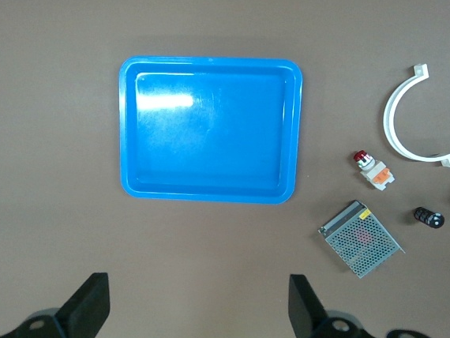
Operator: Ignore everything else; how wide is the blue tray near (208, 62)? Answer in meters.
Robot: 0.335 meters
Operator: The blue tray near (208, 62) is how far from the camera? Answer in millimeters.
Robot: 547 millimeters from the camera.
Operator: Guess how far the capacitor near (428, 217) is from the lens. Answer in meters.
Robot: It's roughly 0.560 meters from the lens.
